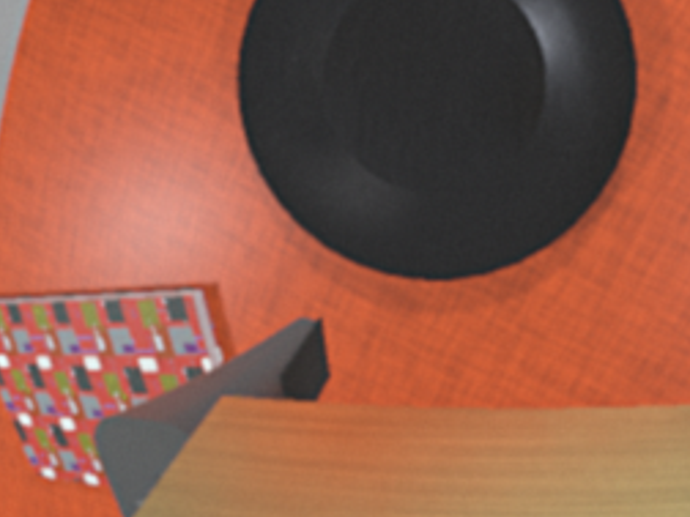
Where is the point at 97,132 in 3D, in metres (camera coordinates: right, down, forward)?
(-0.173, -0.082, 0.414)

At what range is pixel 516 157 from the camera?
1.091 feet

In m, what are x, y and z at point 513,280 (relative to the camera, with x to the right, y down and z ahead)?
(0.097, 0.013, 0.359)

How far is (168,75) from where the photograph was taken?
1.262 ft

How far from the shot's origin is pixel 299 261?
0.396m

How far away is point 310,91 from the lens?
354 mm

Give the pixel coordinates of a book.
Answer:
(88, 365)

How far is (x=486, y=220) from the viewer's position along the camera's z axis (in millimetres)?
342

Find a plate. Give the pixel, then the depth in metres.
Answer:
[436, 80], 0.333 metres

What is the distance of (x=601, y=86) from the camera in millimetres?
298

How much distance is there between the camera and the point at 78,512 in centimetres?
55.9

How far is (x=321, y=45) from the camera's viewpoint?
0.345 meters
